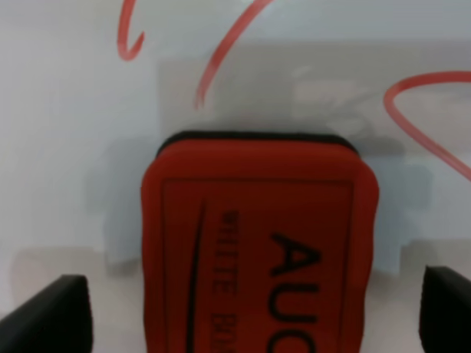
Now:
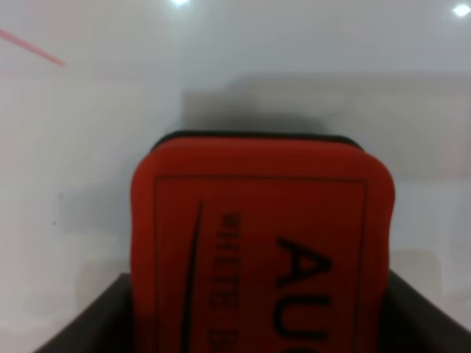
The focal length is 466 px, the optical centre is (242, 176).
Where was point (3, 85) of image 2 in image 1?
out of view
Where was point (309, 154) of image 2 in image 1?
moved
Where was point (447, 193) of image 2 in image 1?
out of view
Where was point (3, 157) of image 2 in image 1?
out of view
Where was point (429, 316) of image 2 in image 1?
on the gripper
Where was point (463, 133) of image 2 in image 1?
out of view
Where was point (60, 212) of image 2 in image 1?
out of view
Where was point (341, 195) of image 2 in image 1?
moved
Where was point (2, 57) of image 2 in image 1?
out of view
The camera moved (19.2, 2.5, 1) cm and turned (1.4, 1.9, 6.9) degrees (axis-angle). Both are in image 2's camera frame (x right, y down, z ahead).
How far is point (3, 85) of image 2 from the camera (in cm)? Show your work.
Same point in image 1: out of view, so can't triangulate
Depth by eye ≈ 13.4 cm
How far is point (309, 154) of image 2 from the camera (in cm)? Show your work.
Same point in image 1: it moved, so can't triangulate
Depth by eye ≈ 9.6 cm
